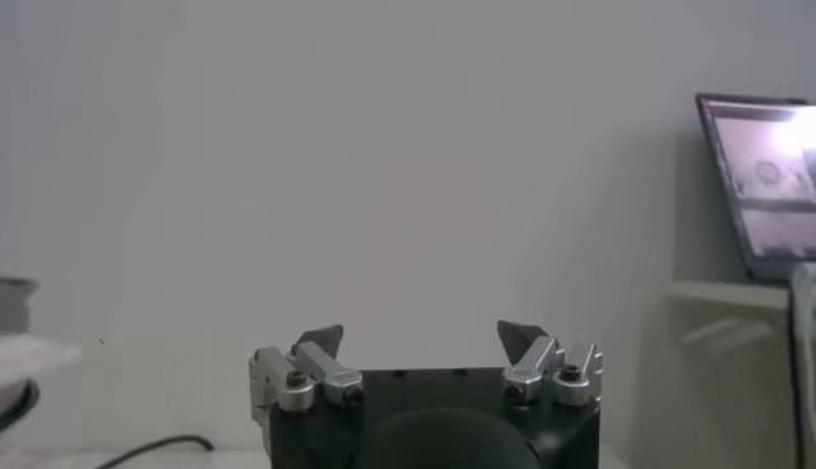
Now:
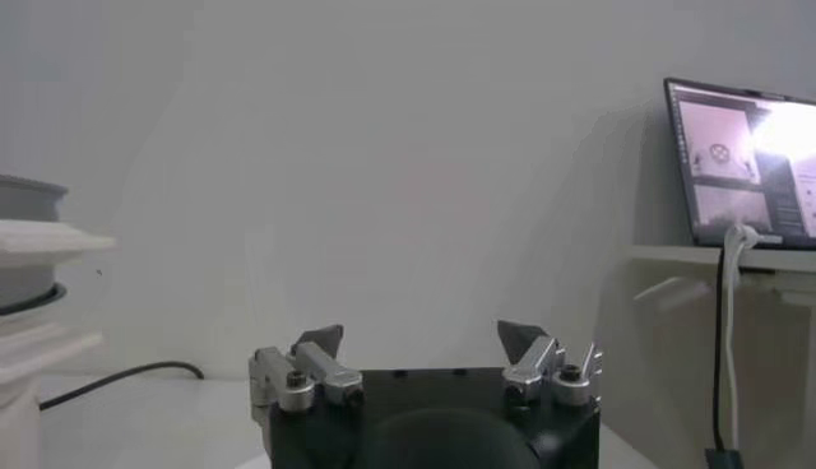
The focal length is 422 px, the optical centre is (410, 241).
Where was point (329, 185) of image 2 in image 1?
[338, 235]
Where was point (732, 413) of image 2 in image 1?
out of view
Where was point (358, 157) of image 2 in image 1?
[368, 204]
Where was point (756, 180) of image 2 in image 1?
[814, 201]
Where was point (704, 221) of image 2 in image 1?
[758, 251]
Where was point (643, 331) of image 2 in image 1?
[694, 374]
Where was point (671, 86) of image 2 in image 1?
[704, 101]
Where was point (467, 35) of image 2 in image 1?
[476, 66]
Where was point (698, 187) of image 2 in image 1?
[746, 213]
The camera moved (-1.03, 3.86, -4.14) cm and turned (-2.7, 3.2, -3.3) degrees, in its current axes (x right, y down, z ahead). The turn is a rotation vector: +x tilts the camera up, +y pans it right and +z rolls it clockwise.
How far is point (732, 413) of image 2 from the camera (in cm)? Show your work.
In image 1: out of view, so can't triangulate
Estimated depth ≈ 41.4 cm
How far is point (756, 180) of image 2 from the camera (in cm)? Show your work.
In image 1: (814, 201)
Lens distortion: small
With the camera's turn undone = (814, 201) rotated by (2.7, -3.2, 3.3) degrees = (775, 205)
Disparity in y = 205 - 180 = 25 px
Pixels from centre = 205 - 241 = -36 px
Depth = (focal length × move down - pixels from centre × move ahead) / disparity = (422 × 3.86 - (-36) × (-4.14)) / 25 = (1628.92 - 149.04) / 25 = 1479.88 / 25 = 59.2 cm
